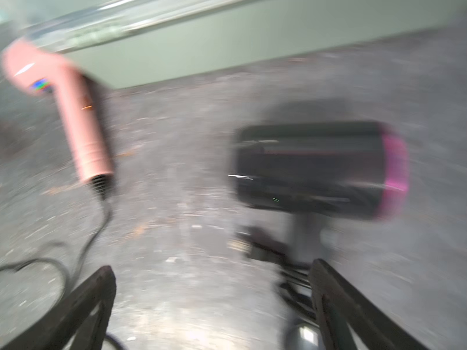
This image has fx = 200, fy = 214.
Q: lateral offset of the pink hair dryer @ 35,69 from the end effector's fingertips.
left 250 millimetres

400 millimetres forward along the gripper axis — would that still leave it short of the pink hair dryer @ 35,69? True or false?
false

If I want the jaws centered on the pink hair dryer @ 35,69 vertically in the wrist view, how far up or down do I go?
up 82 millimetres

